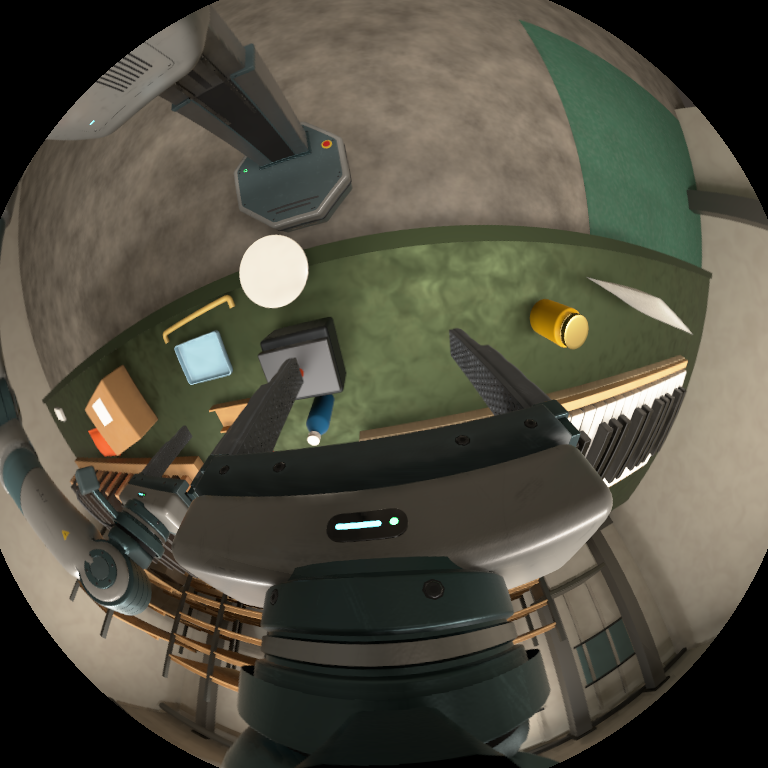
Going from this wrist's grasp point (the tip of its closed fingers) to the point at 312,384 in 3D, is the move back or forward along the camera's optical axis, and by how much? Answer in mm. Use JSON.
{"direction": "forward", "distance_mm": 317}

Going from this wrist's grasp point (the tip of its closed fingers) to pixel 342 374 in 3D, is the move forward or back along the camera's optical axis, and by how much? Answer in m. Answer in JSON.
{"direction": "forward", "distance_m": 0.377}

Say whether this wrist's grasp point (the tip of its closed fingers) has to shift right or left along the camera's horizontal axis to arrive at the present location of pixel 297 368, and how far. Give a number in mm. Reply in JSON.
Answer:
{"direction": "left", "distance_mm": 64}

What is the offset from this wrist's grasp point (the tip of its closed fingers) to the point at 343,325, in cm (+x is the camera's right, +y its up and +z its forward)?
(-8.9, 11.8, 38.7)

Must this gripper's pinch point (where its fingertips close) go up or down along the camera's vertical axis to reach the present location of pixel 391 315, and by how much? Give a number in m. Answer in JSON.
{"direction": "up", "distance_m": 0.141}

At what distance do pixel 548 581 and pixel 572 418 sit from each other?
10.722 feet

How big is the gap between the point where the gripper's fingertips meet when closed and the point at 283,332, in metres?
0.39

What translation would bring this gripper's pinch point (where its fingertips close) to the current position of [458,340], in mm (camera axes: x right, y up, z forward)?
(63, 8, -29)

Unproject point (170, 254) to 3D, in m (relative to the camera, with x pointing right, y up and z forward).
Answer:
(-1.413, 0.857, 1.081)

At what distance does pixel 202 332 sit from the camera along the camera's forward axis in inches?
22.29

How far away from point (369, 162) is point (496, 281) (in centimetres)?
109.3

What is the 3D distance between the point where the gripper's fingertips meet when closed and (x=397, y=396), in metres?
0.49

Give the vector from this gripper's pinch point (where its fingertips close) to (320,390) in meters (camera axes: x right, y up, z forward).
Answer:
(-0.128, -0.038, 0.325)

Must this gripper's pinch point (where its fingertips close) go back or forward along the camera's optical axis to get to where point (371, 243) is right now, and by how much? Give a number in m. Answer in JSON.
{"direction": "forward", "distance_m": 0.286}

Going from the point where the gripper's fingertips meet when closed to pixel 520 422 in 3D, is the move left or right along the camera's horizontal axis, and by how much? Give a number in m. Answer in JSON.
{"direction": "right", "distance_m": 0.053}

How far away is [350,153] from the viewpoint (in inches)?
37.47

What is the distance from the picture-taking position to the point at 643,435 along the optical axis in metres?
0.76

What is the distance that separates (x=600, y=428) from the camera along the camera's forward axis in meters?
0.69

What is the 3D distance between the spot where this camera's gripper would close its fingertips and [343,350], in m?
0.43

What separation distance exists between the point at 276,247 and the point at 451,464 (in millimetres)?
570
